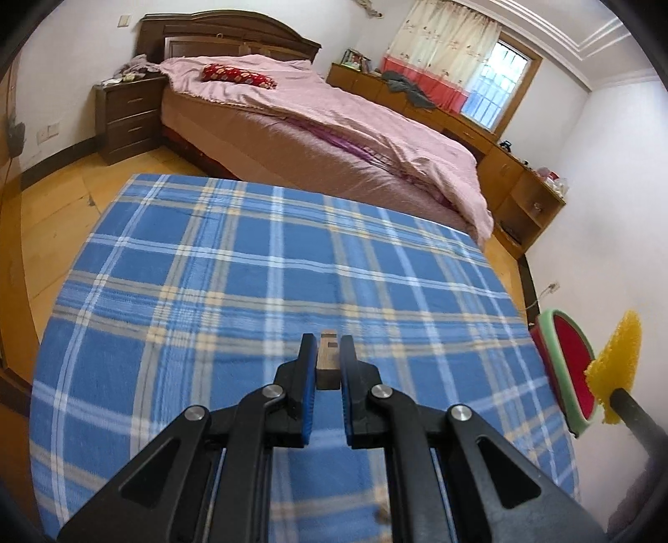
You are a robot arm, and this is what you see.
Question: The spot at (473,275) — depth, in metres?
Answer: 0.343 metres

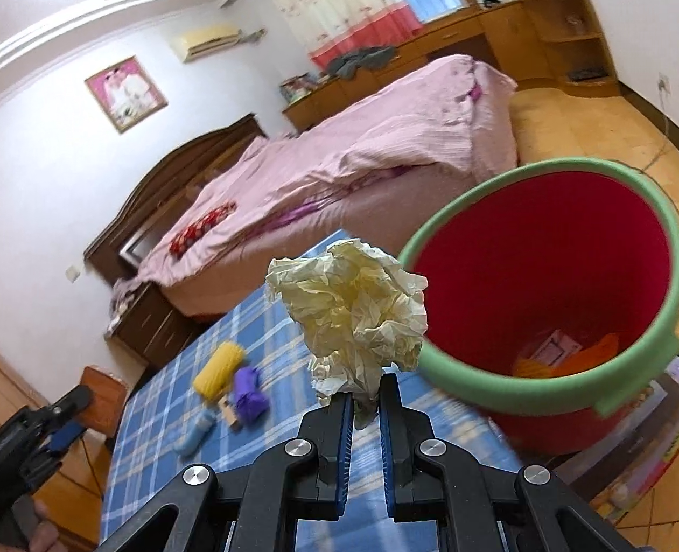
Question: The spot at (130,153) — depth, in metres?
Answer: 2.071 metres

